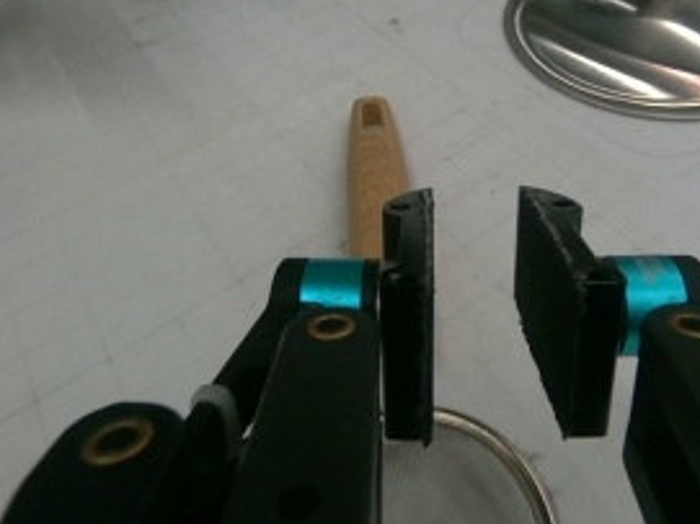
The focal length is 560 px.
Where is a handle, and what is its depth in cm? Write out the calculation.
Location: (373, 166)
Edge pixels: (347, 176), (409, 176)
Span in pixels = 409 - 347 = 62 px
Actual span ~ 2.3 cm
Depth = focal length * actual span / span in pixels = 560 * 2.3 / 62 = 20.8 cm
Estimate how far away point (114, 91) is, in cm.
28.2
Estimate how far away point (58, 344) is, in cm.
19.2
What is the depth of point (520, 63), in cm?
27.2
